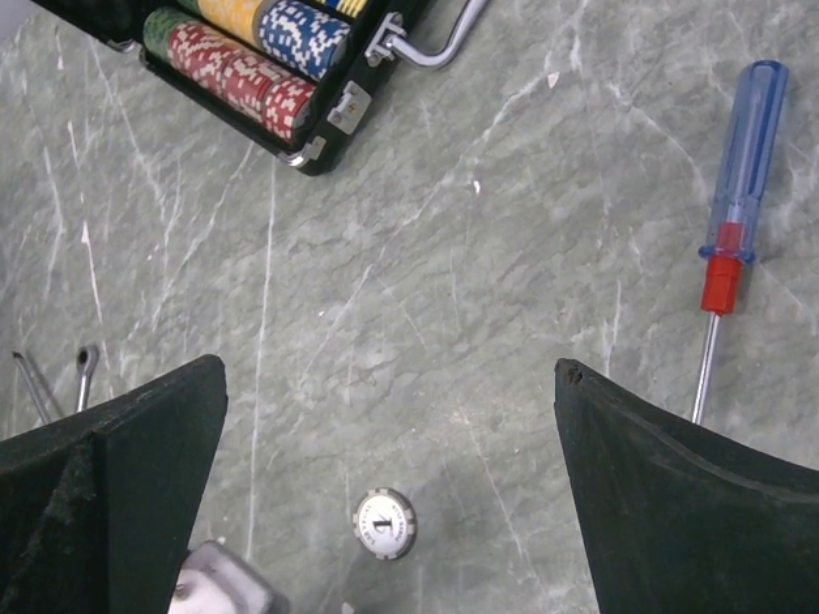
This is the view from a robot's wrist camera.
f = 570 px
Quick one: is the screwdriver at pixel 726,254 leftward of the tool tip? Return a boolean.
false

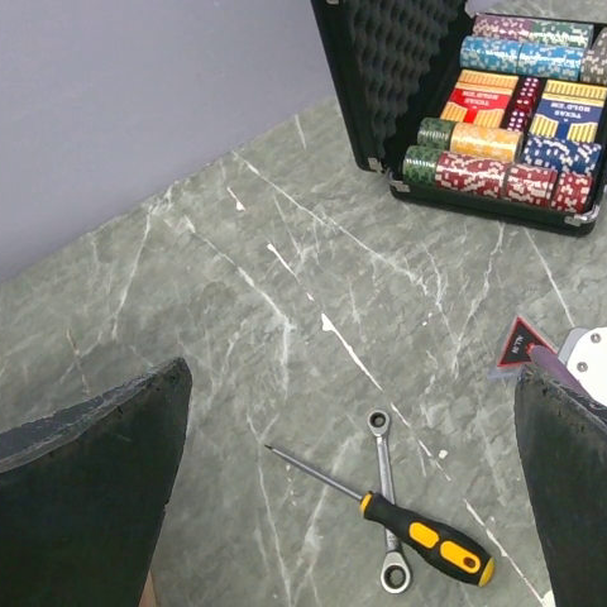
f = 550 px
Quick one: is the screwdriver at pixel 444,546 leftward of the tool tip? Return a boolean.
false

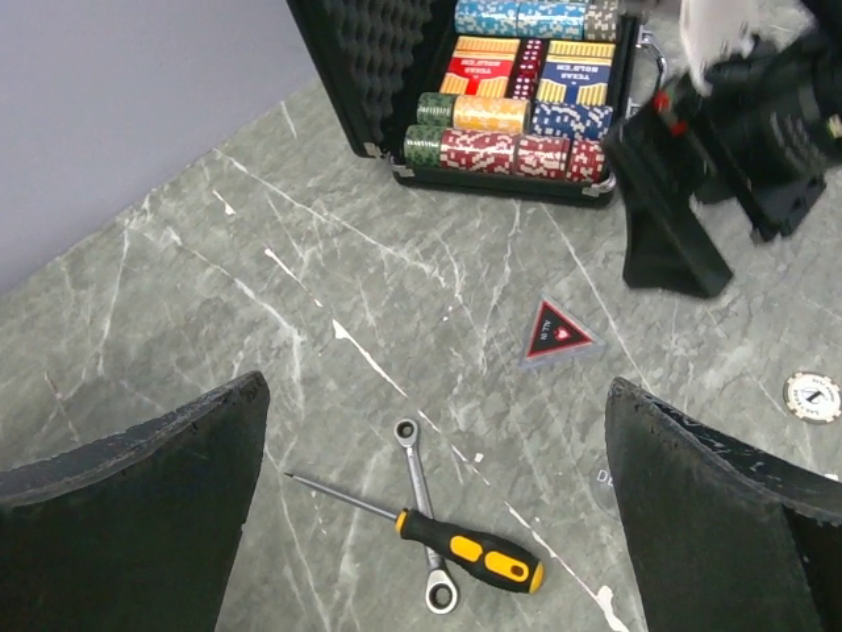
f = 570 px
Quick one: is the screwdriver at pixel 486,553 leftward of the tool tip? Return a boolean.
false

